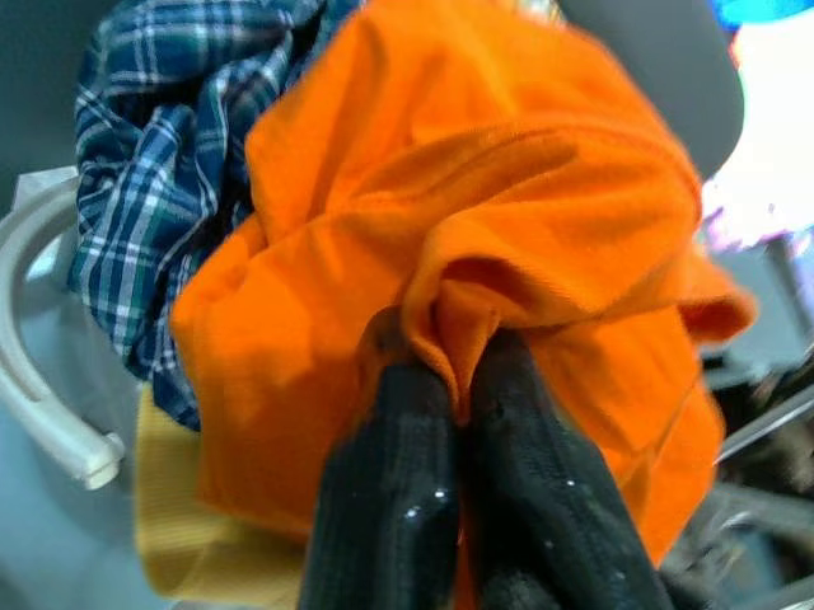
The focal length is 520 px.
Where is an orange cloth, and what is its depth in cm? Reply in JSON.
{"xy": [467, 168], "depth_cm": 10.2}
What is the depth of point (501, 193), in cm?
9.3
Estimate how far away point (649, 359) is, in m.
0.11
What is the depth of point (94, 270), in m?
0.15
